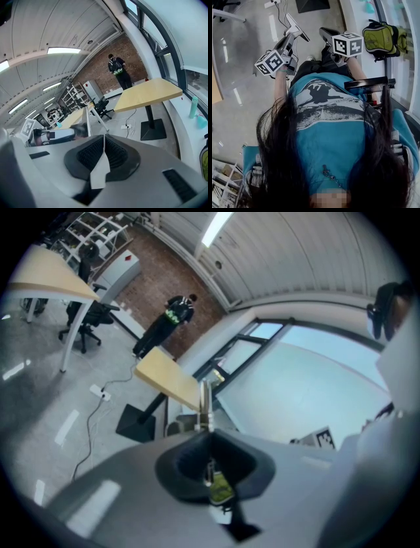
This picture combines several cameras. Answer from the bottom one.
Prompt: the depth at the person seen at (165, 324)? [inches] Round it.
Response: 67 in

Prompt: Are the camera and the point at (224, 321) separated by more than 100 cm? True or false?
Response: True

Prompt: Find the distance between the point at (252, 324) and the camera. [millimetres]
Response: 2084 mm

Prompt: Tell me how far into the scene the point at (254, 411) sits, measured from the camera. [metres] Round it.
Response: 0.99 m

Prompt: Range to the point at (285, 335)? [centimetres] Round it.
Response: 130 cm

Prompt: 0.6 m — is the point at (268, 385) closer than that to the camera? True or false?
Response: False

